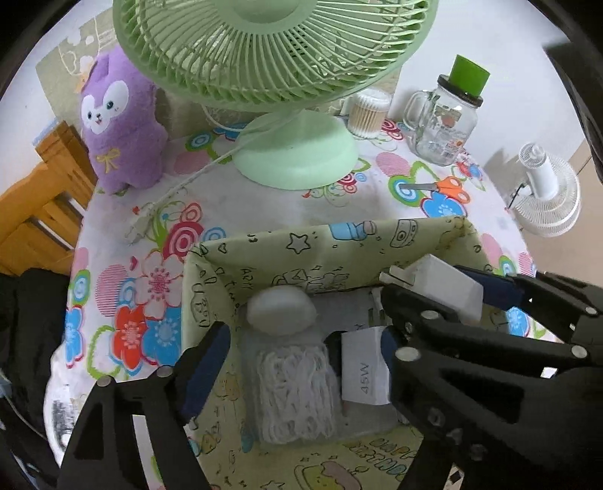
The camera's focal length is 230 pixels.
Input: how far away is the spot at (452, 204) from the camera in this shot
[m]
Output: 0.275
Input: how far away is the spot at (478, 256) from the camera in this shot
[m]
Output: 0.132
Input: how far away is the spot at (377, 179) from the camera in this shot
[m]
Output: 0.281
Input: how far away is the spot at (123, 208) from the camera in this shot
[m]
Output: 0.250
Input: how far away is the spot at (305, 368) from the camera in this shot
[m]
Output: 0.163
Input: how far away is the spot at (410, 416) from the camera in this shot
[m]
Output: 0.053
